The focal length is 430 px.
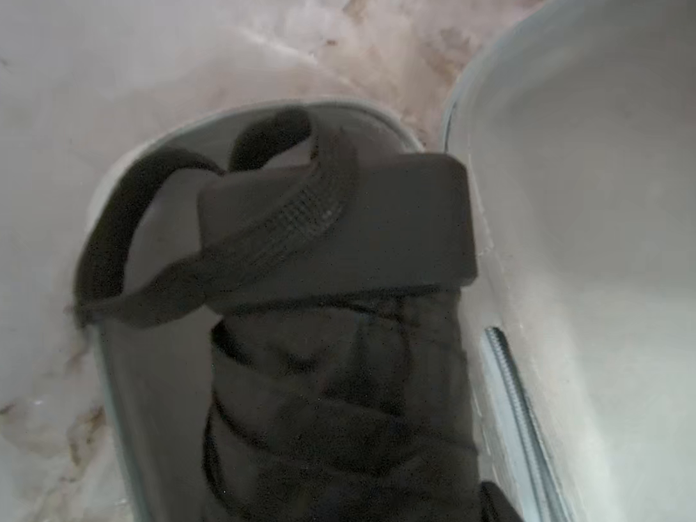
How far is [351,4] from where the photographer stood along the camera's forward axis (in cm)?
12.9

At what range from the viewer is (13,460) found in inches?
4.62

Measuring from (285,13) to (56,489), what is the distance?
138 mm

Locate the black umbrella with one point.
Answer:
(336, 393)

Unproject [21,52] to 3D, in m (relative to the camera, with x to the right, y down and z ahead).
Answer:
(-0.087, -0.053, 0.121)

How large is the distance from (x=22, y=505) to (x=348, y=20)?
0.503 feet

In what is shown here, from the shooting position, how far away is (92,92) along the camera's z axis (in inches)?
4.81

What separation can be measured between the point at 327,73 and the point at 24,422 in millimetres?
121

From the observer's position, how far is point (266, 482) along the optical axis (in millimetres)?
65

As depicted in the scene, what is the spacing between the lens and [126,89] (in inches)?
4.84

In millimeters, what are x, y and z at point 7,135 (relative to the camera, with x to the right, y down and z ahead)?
(-90, -32, 120)

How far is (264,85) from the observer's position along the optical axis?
0.126 metres

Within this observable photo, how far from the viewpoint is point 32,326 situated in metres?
0.119

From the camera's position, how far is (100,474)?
0.119m

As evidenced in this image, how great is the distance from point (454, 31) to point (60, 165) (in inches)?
4.68
